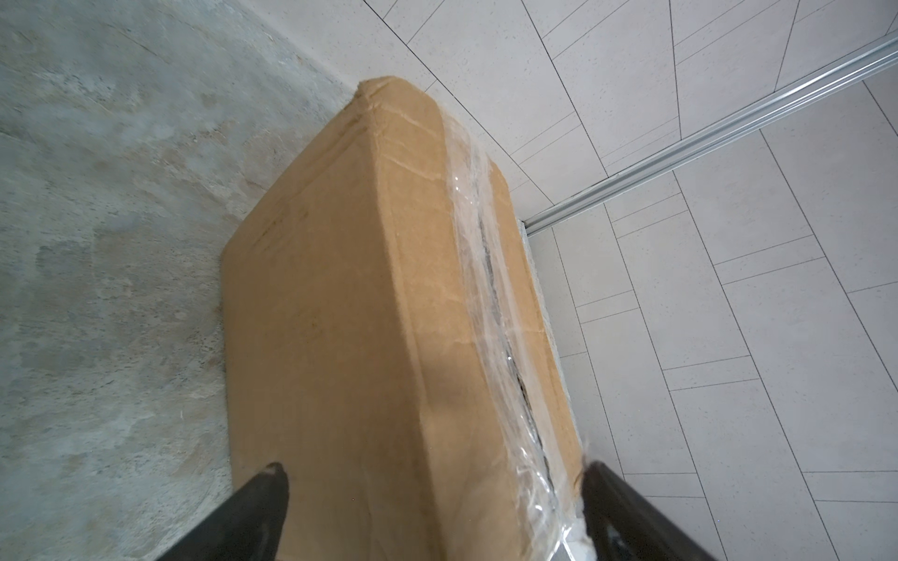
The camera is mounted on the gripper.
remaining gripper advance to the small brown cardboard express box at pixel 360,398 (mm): 25
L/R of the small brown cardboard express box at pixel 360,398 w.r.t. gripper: left
